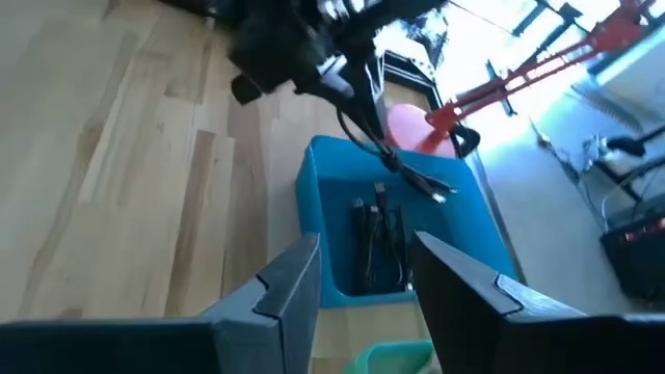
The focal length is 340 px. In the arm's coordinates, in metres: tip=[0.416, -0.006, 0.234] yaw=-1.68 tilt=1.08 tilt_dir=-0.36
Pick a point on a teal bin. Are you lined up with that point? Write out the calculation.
Teal bin: at (398, 354)
Going straight down, the gripper lands at: (233, 371)
Offset right in the picture: about 0.137 m
Offset up in the picture: about 0.016 m
Picture right, in the arm's axes = (cos(yaw), sin(yaw)) = (cos(-1.68), sin(-1.68)) = (-0.109, -0.994)
Picture up, in the arm's axes = (-sin(yaw), cos(yaw)) = (0.994, -0.109)
Move = offset right * picture right + offset up * picture up = 0.137 * (-0.109, -0.994) + 0.016 * (0.994, -0.109) = (0.001, -0.138) m
Goal = tip + move = (0.416, -0.006) + (0.001, -0.138) = (0.417, -0.144) m
Distance to move = sqrt(0.001^2 + (-0.138)^2) = 0.138 m
Lined up (within 0.02 m)? 0.138 >= 0.02, so no
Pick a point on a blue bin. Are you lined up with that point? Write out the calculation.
Blue bin: at (340, 172)
Going straight down, the gripper lands at: (233, 371)
Offset right in the picture: about 0.092 m
Offset up in the picture: about 0.240 m
Picture right, in the arm's axes = (cos(yaw), sin(yaw)) = (cos(-1.68), sin(-1.68)) = (-0.109, -0.994)
Picture up, in the arm's axes = (-sin(yaw), cos(yaw)) = (0.994, -0.109)
Move = offset right * picture right + offset up * picture up = 0.092 * (-0.109, -0.994) + 0.240 * (0.994, -0.109) = (0.229, -0.118) m
Goal = tip + move = (0.416, -0.006) + (0.229, -0.118) = (0.645, -0.124) m
Distance to move = sqrt(0.229^2 + (-0.118)^2) = 0.258 m
Lined up (within 0.02 m)? 0.258 >= 0.02, so no
